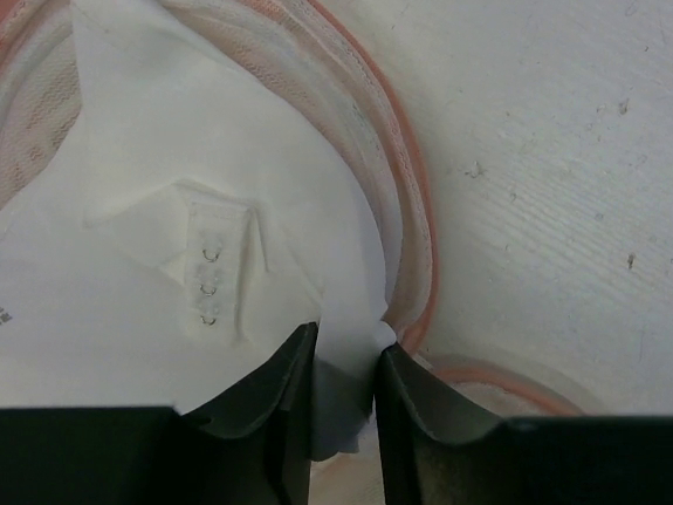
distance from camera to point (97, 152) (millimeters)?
Approximately 142 millimeters.

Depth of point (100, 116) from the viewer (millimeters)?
Approximately 139 millimeters.

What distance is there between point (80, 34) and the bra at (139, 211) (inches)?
Approximately 2.1 inches.

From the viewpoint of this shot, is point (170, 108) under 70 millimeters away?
No.

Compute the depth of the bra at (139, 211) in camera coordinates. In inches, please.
Approximately 5.7 inches.

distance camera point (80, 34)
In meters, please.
Approximately 0.134 meters.

